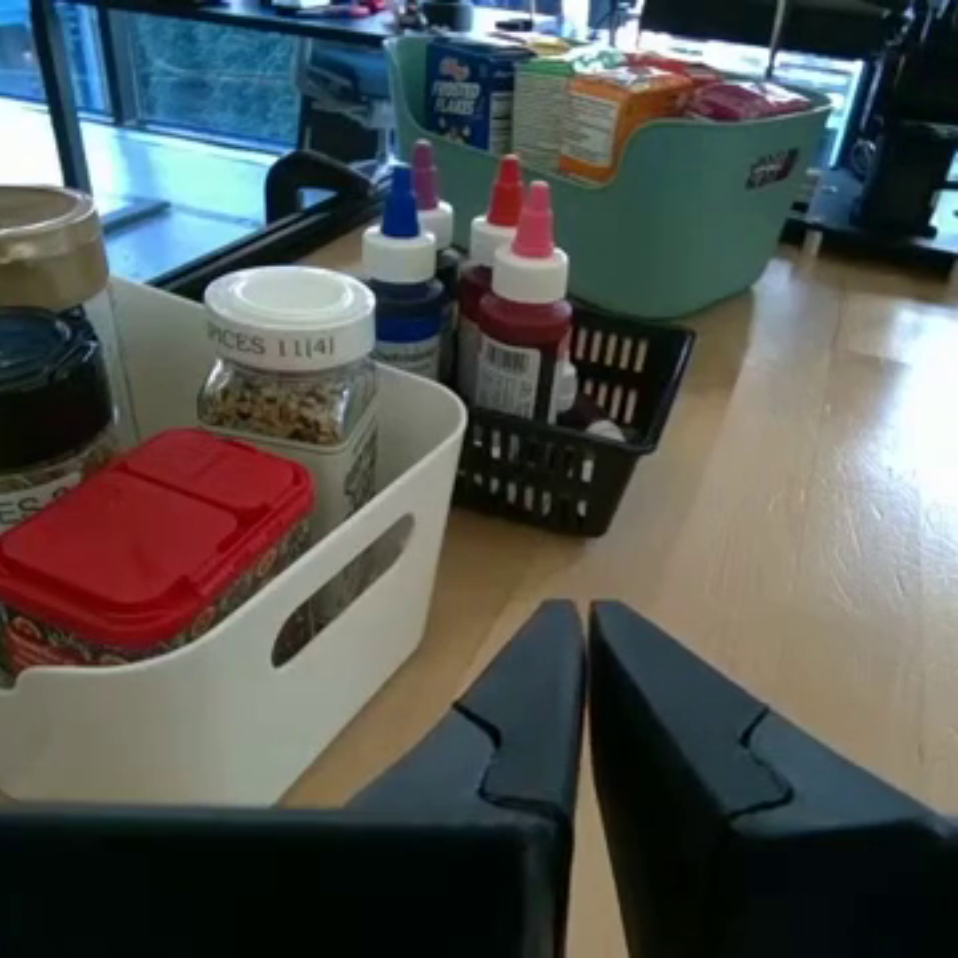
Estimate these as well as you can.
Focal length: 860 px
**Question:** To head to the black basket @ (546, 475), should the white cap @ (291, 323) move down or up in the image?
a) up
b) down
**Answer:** b) down

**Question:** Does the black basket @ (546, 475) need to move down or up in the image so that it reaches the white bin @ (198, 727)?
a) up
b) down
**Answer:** b) down

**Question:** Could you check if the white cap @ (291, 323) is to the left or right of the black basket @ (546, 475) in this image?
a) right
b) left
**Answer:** b) left

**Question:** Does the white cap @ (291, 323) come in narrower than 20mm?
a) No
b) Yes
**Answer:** a) No

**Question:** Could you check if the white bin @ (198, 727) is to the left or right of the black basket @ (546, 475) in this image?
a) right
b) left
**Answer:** b) left

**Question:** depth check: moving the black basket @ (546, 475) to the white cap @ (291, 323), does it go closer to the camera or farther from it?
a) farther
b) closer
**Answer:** b) closer

